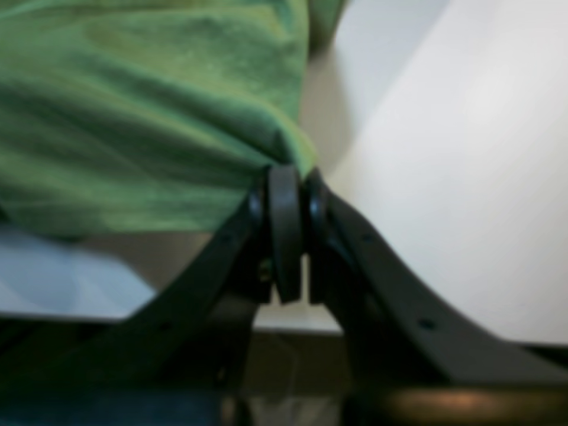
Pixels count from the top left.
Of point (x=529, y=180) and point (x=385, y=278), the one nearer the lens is point (x=385, y=278).
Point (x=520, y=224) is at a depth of 0.263 meters.
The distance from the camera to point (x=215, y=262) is 0.076 meters.
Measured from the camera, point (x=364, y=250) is 0.076 meters away.
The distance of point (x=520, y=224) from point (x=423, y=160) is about 0.108 meters.
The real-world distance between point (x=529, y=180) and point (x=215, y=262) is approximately 0.295 meters.
